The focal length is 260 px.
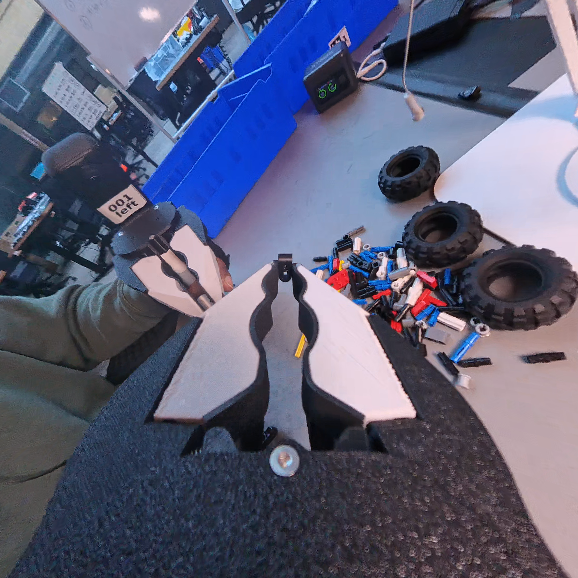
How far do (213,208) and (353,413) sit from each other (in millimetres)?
442

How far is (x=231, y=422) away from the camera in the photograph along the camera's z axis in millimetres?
66

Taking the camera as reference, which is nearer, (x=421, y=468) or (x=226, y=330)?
(x=421, y=468)

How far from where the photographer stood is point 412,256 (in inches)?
8.54

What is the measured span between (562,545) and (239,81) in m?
0.671

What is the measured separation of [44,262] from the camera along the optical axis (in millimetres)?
3312

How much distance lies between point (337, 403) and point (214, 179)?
0.437 metres

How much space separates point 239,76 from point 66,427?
732mm

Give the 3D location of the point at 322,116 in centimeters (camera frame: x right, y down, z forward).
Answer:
(5.7, -29.9, 45.8)

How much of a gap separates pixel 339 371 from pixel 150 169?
5.603 m

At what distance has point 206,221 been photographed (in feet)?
1.470

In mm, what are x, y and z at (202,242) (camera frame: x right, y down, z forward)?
(-77, -41, 235)

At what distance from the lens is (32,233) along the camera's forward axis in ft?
9.479

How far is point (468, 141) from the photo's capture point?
259mm

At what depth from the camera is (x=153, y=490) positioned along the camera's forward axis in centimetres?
4.7

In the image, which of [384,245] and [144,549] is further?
[384,245]

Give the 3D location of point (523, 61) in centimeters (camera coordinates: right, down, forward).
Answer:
(23.3, -22.7, 26.6)

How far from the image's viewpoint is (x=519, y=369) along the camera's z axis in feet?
0.520

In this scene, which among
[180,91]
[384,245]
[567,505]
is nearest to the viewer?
[567,505]

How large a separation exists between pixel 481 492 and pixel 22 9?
7078mm

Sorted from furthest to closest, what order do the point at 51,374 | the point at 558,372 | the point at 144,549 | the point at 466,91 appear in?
the point at 51,374, the point at 466,91, the point at 558,372, the point at 144,549

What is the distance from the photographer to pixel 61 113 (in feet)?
15.285
